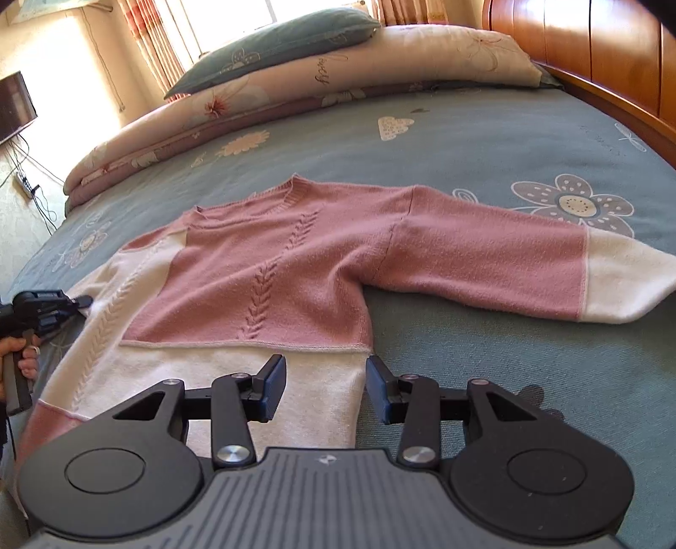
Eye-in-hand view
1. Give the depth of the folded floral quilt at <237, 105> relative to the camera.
76.3cm.
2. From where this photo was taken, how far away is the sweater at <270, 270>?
29.1cm.
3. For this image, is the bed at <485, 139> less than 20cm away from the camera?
No.
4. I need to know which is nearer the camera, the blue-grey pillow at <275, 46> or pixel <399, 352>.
Pixel <399, 352>.
